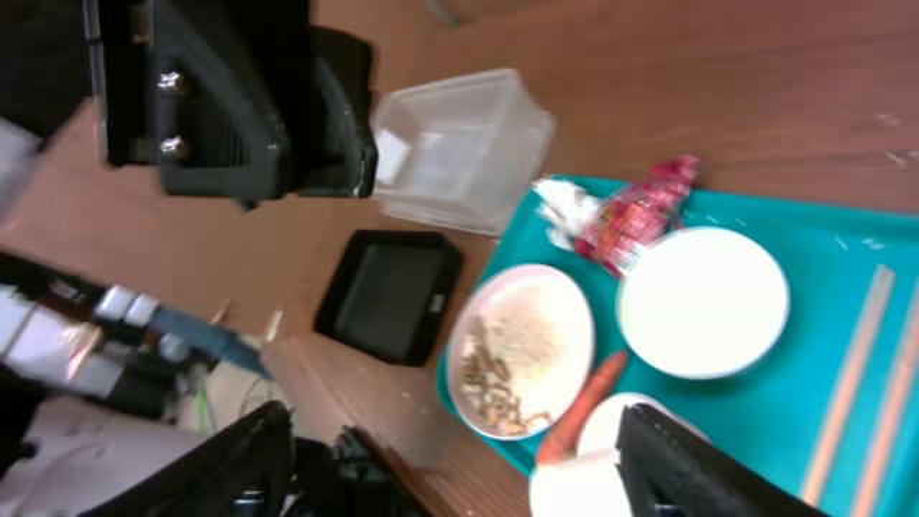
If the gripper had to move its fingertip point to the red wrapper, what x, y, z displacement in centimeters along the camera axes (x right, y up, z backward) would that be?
(17.9, 8.0, -35.7)
